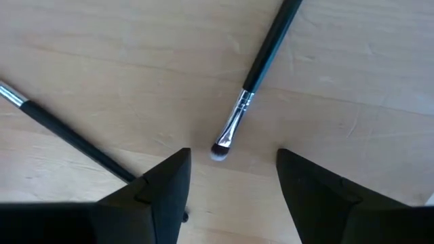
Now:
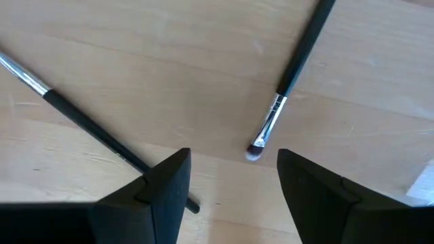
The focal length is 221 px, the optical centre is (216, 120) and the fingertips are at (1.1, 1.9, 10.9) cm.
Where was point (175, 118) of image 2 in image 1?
[151, 124]
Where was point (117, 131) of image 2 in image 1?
[96, 139]
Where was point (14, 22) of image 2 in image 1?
out of view
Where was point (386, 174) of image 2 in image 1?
[397, 182]
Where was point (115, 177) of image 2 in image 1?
[103, 185]
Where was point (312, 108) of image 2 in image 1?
[300, 109]
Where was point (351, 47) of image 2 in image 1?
[341, 36]
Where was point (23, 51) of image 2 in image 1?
out of view
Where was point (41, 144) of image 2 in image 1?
[29, 153]
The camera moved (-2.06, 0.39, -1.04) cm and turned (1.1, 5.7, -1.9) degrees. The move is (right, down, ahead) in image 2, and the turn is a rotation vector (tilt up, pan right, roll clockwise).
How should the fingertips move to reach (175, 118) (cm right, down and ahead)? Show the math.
Same point in image 1: (151, 124)
Lens distortion: small
Corrected for the turn = (151, 124) rotated by (-1.1, -5.7, 1.9) degrees = (126, 126)
Parallax in x = 126 - 175 = -49 px
Pixels from centre = 126 - 216 = -90 px
Depth = (focal length * move right - pixels from centre * move ahead) / parallax = (221 * (-2.06) - (-90) * (-1.04)) / (-49) = (-455.26 - 93.6) / (-49) = -548.86 / (-49) = 11.2 cm
Right of the camera = (x - centre x) * depth / focal length = (175 - 216) * 11.2 / 221 = -2.1 cm
Down from the camera = (y - centre y) * depth / focal length = (118 - 120) * 11.2 / 221 = -0.1 cm
From the fingertips = (right, down, depth) - fingertips = (-2.1, -0.1, 11.2) - (1.1, 1.9, 10.9) = (-3.2, -2.0, 0.3) cm
Between the fingers? maybe
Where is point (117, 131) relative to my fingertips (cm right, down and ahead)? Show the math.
Same point in image 1: (96, 139)
Lens distortion: small
Corrected for the turn = (96, 139) rotated by (-1.1, -5.7, 1.9) degrees = (65, 140)
Parallax in x = 65 - 117 = -52 px
Pixels from centre = 65 - 216 = -151 px
Depth = (focal length * move right - pixels from centre * move ahead) / parallax = (221 * (-2.06) - (-151) * (-1.04)) / (-52) = (-455.26 - 157.04) / (-52) = -612.3 / (-52) = 11.8 cm
Right of the camera = (x - centre x) * depth / focal length = (117 - 216) * 11.8 / 221 = -5.3 cm
Down from the camera = (y - centre y) * depth / focal length = (131 - 120) * 11.8 / 221 = 0.6 cm
From the fingertips = (right, down, depth) - fingertips = (-5.3, 0.6, 11.8) - (1.1, 1.9, 10.9) = (-6.4, -1.3, 0.9) cm
Between the fingers? no
